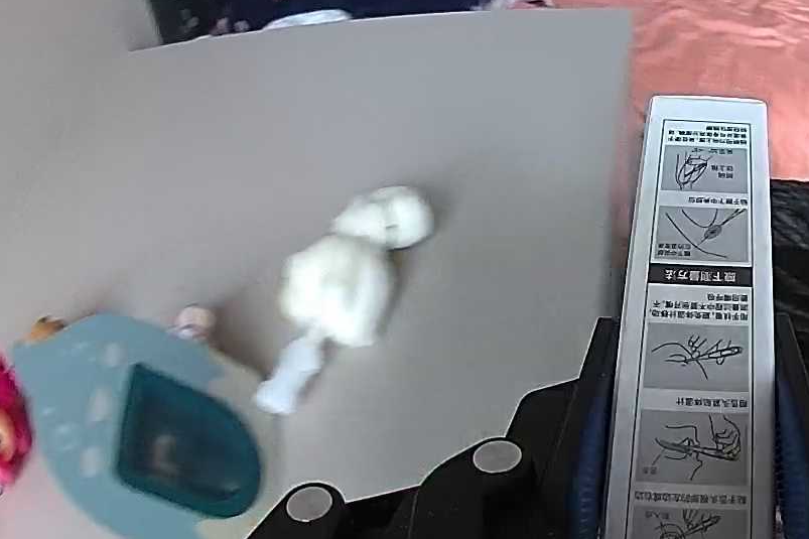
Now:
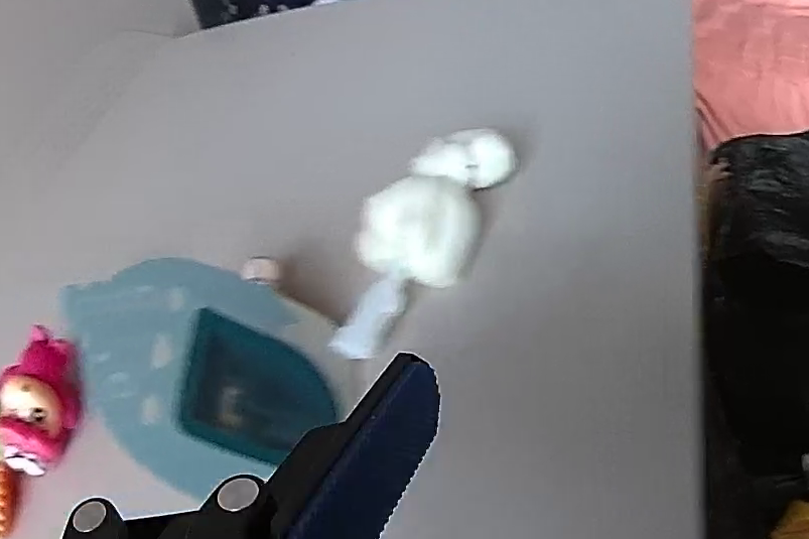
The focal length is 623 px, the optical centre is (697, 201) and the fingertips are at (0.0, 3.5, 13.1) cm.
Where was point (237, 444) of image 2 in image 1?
[168, 492]
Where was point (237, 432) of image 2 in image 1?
[169, 479]
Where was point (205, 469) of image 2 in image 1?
[138, 516]
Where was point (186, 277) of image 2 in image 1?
[122, 333]
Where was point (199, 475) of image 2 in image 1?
[134, 521]
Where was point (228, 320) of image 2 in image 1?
[159, 375]
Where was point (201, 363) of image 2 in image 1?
[135, 416]
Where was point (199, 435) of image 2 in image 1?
[134, 485]
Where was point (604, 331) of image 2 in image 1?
[503, 399]
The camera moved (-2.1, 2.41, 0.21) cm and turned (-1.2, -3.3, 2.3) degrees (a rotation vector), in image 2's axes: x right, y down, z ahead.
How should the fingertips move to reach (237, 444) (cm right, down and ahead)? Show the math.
In image 1: (168, 492)
Lens distortion: too large to triangulate
Depth: about 13.0 cm
Right of the camera: about -13.0 cm
Down from the camera: about 6.9 cm
From the fingertips = (right, down, depth) - fingertips = (-13.0, 6.9, 13.0) - (0.0, 3.5, 13.1) = (-13.0, 3.4, -0.1) cm
Between the fingers? no
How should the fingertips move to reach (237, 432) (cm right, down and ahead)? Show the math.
In image 1: (169, 479)
Lens distortion: too large to triangulate
Depth: about 13.3 cm
Right of the camera: about -13.2 cm
Down from the camera: about 6.6 cm
From the fingertips = (right, down, depth) - fingertips = (-13.2, 6.6, 13.3) - (0.0, 3.5, 13.1) = (-13.2, 3.1, 0.2) cm
Between the fingers? no
